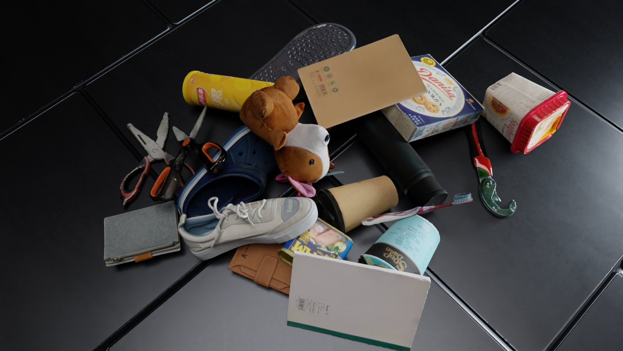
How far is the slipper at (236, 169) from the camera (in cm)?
80.9
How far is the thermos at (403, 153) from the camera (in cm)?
84.3
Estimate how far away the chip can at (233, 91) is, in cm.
88.4
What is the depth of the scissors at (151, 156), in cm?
88.3
